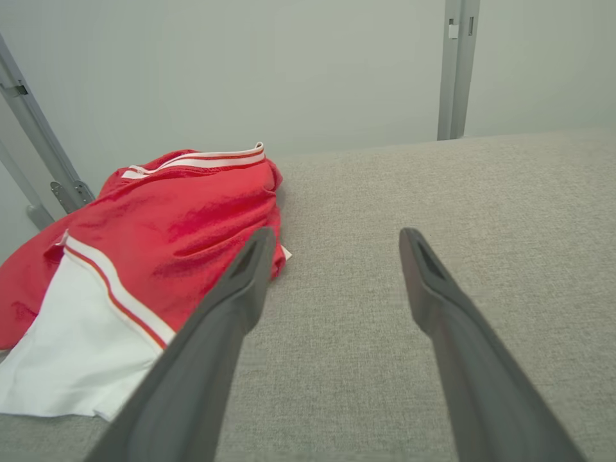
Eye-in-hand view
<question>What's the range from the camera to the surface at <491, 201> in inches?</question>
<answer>Estimated at 11.5 inches.</answer>
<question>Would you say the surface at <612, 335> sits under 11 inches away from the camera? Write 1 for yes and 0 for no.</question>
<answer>1</answer>
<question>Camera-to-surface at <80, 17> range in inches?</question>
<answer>The surface at <80, 17> sits about 25.8 inches away.</answer>
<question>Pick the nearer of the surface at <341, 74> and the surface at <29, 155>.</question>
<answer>The surface at <341, 74> is nearer.</answer>
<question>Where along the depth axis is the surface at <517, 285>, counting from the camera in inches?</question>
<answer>The camera is 8.5 inches from the surface at <517, 285>.</answer>
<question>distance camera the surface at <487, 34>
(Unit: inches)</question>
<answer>About 24.4 inches from the camera.</answer>
